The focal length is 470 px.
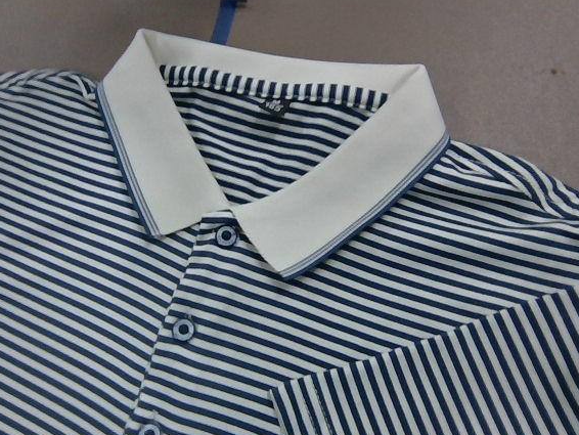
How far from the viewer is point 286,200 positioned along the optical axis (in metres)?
0.24

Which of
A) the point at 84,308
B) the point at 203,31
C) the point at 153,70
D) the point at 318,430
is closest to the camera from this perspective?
the point at 318,430

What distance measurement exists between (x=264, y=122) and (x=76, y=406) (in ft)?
0.56

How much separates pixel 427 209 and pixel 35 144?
21.8 centimetres

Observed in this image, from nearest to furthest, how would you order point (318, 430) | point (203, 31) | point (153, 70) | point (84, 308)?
point (318, 430) → point (84, 308) → point (153, 70) → point (203, 31)

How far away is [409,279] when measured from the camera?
0.23m

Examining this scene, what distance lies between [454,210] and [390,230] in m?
0.03

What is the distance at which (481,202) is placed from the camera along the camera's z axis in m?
0.23

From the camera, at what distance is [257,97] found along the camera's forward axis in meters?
0.26

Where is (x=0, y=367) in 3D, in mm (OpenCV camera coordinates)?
(-141, 74, 227)

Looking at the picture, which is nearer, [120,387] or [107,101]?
[120,387]

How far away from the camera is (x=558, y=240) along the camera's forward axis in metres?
0.22

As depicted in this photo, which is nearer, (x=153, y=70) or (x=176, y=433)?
(x=176, y=433)

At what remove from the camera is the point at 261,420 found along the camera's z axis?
213 millimetres

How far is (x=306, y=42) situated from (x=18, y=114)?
0.17 metres

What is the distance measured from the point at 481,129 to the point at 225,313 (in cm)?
16.1

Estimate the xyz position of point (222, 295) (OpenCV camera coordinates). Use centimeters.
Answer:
(-3.2, 3.7, 22.7)

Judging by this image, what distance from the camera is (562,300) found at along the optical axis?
8.52 inches

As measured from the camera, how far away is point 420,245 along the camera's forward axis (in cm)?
23.0

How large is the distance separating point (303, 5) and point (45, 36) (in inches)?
6.34

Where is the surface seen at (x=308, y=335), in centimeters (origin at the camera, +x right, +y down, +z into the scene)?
(0.9, 5.5, 22.2)

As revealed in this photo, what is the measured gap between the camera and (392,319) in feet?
0.73

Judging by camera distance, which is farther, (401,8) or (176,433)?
(401,8)
